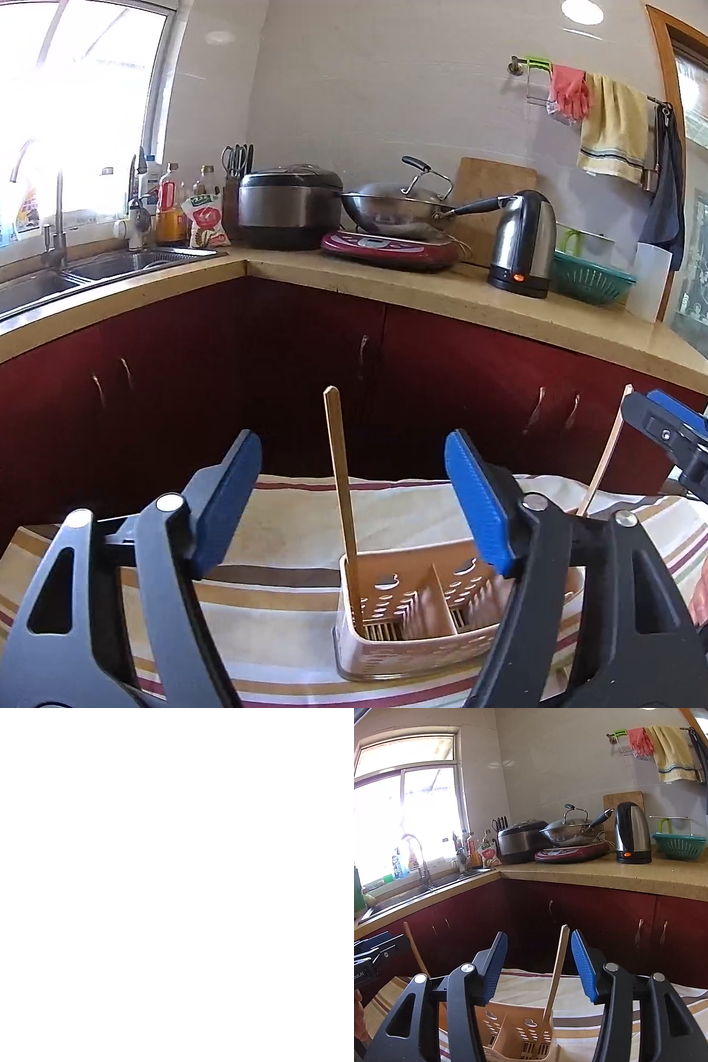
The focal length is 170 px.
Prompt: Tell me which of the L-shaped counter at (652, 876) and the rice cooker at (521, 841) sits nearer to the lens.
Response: L-shaped counter

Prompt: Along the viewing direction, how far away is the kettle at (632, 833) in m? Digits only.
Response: 0.478

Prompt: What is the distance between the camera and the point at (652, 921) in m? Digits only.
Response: 0.365

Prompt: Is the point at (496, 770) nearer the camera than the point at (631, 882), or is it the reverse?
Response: point at (631, 882)

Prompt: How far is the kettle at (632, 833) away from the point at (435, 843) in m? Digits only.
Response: 1.339

